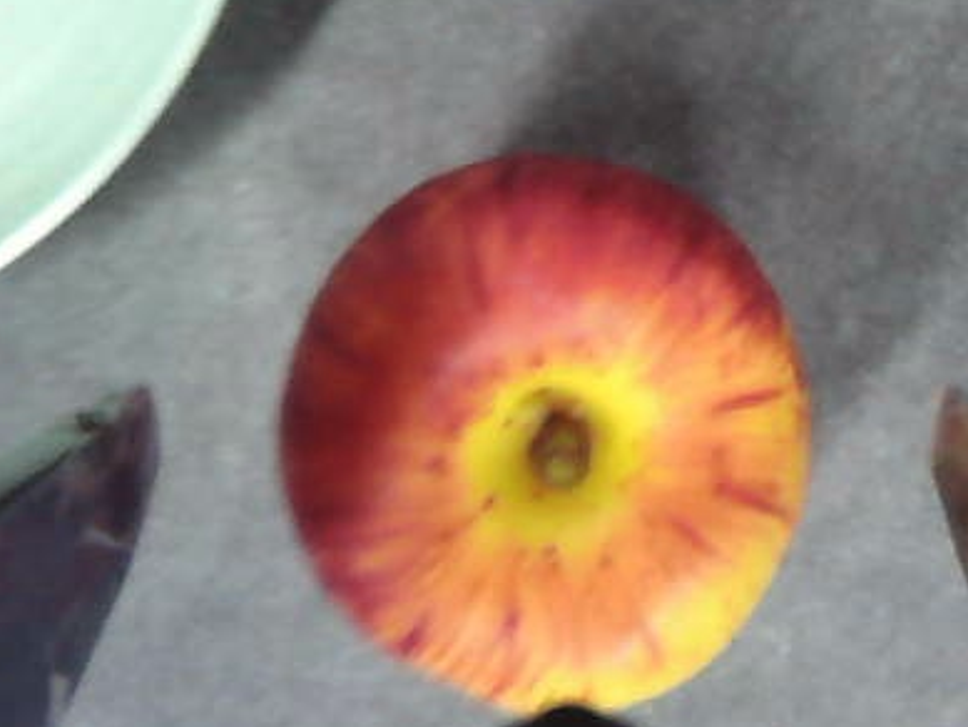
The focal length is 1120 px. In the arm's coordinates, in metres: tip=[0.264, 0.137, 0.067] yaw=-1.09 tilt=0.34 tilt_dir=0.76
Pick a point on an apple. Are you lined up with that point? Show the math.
Apple: pixel (546, 434)
Where the gripper would land: (551, 416)
Gap right in the picture ≈ -0.001 m
Gap up in the picture ≈ -0.003 m
Picture right, in the arm's axes = (cos(yaw), sin(yaw)) = (cos(-1.09), sin(-1.09)) = (0.462, -0.887)
Picture up, in the arm's axes = (-sin(yaw), cos(yaw)) = (0.887, 0.462)
Move = gap right · picture right + gap up · picture up = -0.001 · (0.462, -0.887) + (-0.003) · (0.887, 0.462) = (-0.003, 0.000) m
Goal = tip + move = (0.264, 0.137) + (-0.003, 0.000) = (0.261, 0.137) m
Length of the move = √((-0.003)² + 0.000²) = 0.003 m
Lined up (within 0.02 m)? 0.003 < 0.02, so yes
